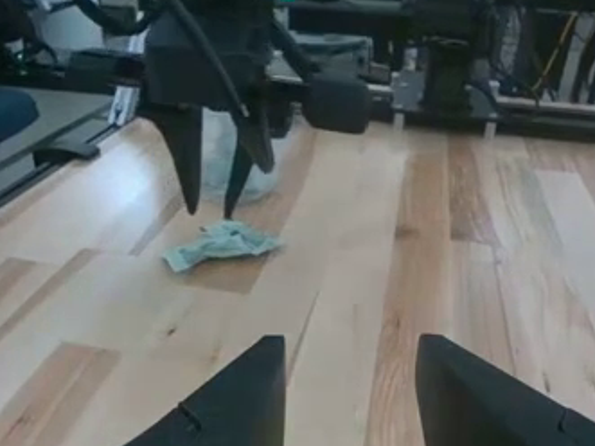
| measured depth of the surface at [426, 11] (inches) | 25.4 |
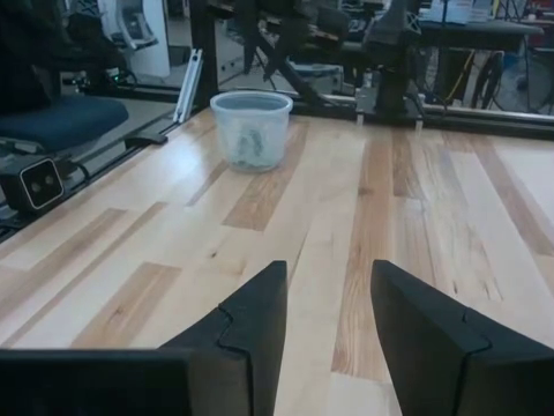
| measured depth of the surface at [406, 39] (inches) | 22.9 |
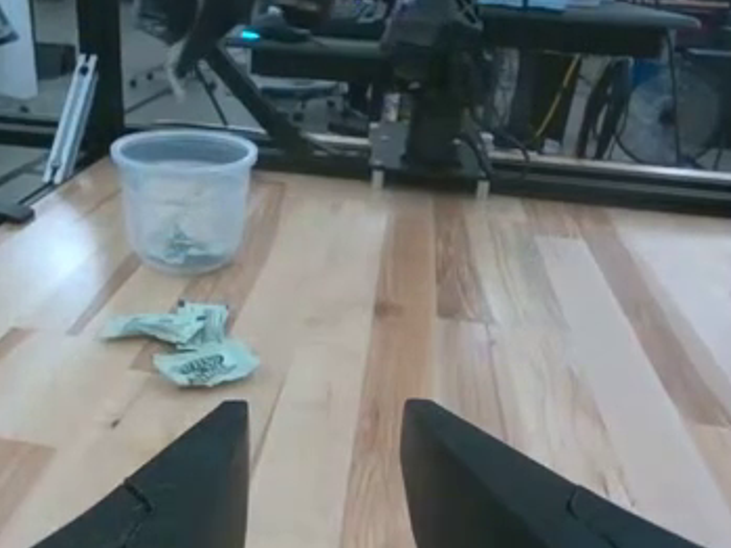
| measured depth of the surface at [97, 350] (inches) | 15.0 |
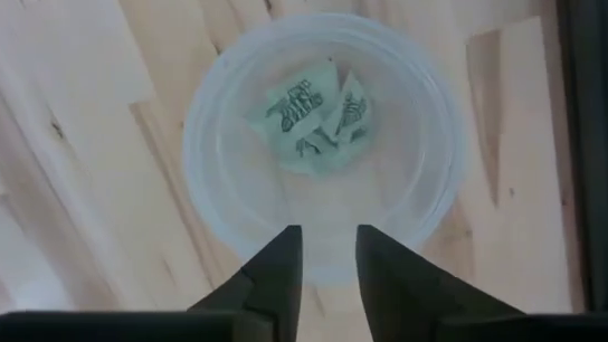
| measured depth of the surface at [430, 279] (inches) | 2.8 |
